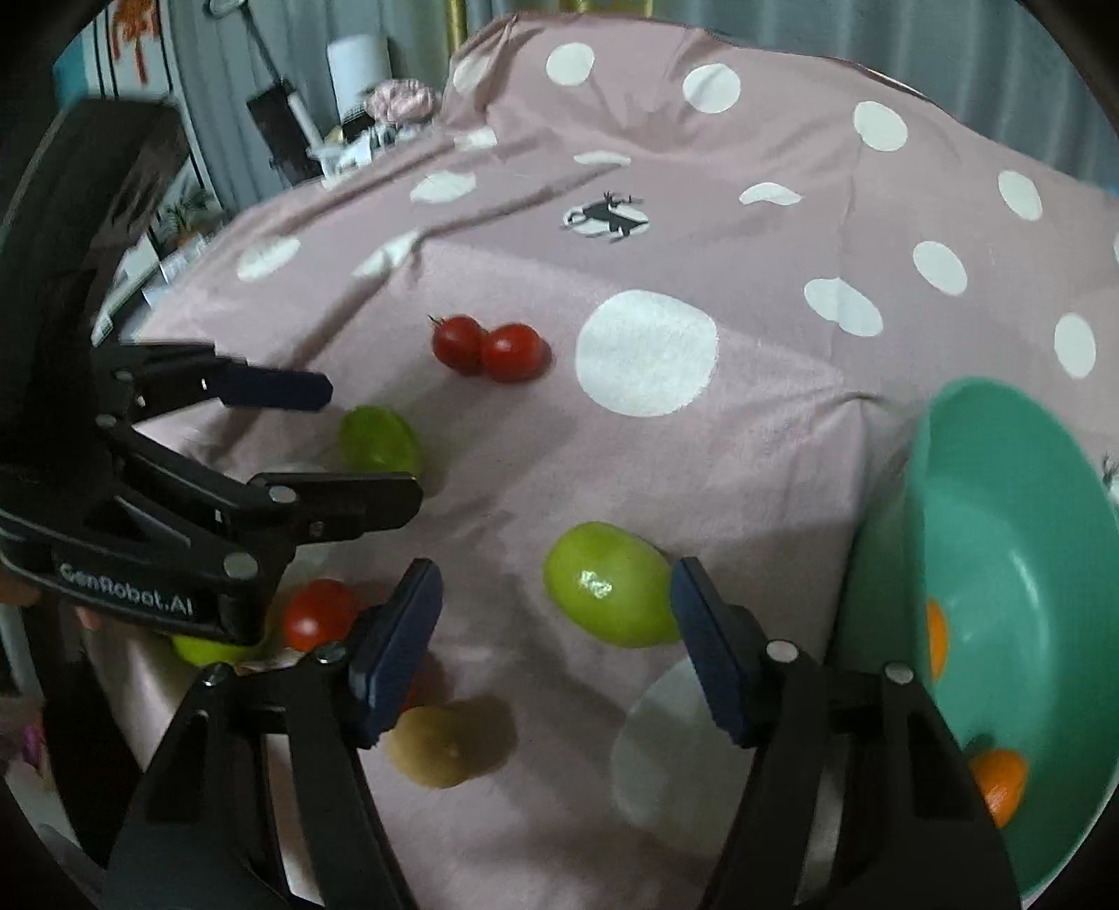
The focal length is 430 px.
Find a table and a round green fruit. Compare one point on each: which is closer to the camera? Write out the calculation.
Table: at (501, 455), depth ≈ 18.9 cm
Round green fruit: at (610, 593), depth ≈ 12.2 cm
Comparison: 12.2 < 18.9
Closer: round green fruit
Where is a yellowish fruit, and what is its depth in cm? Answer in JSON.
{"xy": [440, 745], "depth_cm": 10.2}
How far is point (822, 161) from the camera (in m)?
0.317
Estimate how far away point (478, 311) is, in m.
0.232
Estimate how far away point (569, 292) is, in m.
0.215
